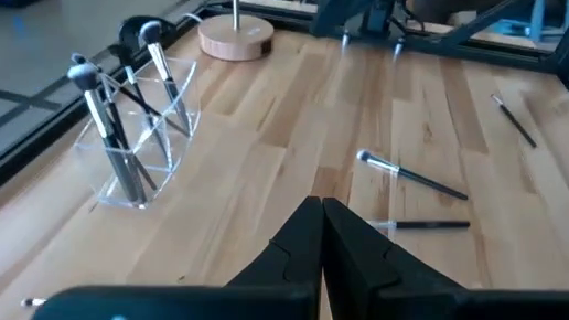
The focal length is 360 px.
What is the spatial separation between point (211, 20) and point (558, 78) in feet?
2.200

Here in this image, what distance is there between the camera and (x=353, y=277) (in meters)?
0.072

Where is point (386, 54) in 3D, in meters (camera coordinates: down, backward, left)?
(-0.207, -0.694, -0.201)

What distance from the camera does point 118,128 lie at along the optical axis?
36.1cm

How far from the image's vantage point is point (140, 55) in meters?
0.597

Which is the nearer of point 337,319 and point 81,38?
point 337,319

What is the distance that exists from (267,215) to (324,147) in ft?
0.446

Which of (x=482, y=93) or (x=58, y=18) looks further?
(x=58, y=18)

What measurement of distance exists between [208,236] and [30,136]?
0.259 meters

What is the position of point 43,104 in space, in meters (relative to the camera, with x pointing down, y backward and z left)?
(-0.302, -1.949, 1.304)

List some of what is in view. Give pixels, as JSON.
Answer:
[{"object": "small clear holder", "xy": [137, 128]}]

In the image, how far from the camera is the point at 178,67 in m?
0.604

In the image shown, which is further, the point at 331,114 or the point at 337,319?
the point at 331,114

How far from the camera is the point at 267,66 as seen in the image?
62.4 centimetres

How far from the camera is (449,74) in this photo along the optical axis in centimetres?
64.6

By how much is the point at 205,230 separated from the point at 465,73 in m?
0.558

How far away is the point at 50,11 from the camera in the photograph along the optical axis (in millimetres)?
2962

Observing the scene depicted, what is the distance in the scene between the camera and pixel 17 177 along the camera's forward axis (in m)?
0.397
